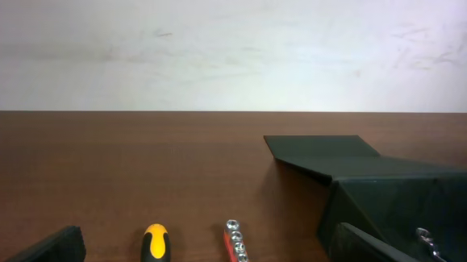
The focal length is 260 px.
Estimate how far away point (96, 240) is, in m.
0.294
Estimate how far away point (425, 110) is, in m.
0.681
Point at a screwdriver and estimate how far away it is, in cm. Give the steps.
Location: (156, 251)
Edge pixels: (140, 256), (170, 256)
Size in pixels = 170 - 140 = 30 px
Real size ~ 2.8 cm
Distance from the camera = focal length * real size / size in pixels = 260 * 2.8 / 30 = 24.3 cm
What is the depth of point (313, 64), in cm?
59.1
